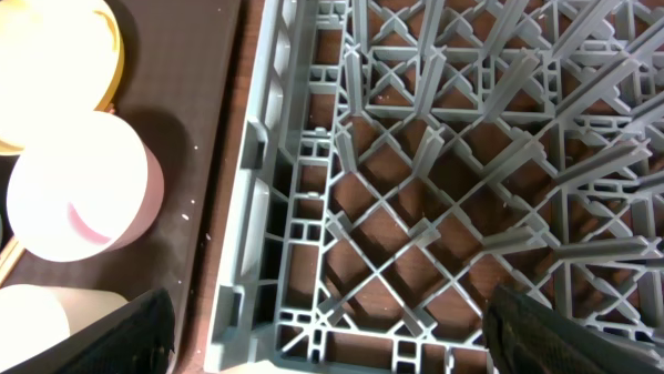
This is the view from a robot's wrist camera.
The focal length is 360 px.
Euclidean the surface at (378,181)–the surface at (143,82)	249 mm
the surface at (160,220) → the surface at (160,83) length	135 mm
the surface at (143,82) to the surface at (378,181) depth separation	50 mm
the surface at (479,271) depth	273 mm
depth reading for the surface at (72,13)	364 mm
